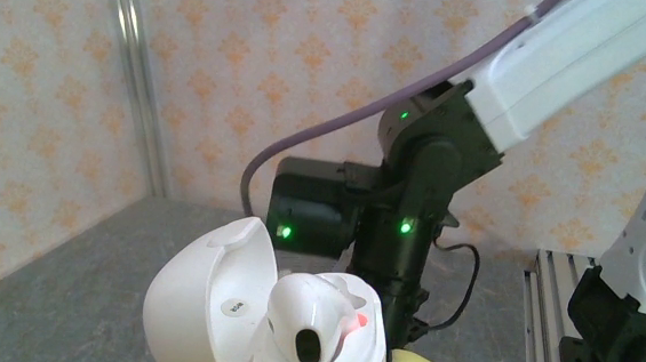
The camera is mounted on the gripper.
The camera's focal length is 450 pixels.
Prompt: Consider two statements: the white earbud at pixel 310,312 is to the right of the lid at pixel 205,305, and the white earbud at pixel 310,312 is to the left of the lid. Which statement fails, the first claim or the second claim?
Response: The second claim

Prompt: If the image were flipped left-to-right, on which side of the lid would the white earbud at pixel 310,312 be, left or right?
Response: Left

